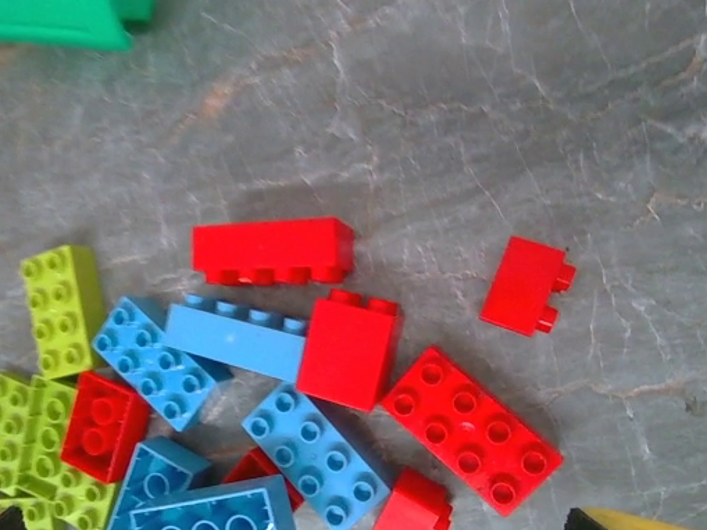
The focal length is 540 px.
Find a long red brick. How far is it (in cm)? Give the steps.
Pixel: (272, 251)
Endpoints: (271, 220), (274, 285)
Apparent span = √((274 - 271)² + (285 - 220)²) = 65 px
Actual span ≈ 2.8 cm
Distance = focal length × actual span / apparent span = 540 × 2.8 / 65 = 23.3 cm
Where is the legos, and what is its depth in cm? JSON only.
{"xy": [311, 455], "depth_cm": 22.9}
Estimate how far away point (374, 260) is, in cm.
23.8
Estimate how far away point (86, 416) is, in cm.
27.1
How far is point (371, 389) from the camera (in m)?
0.207
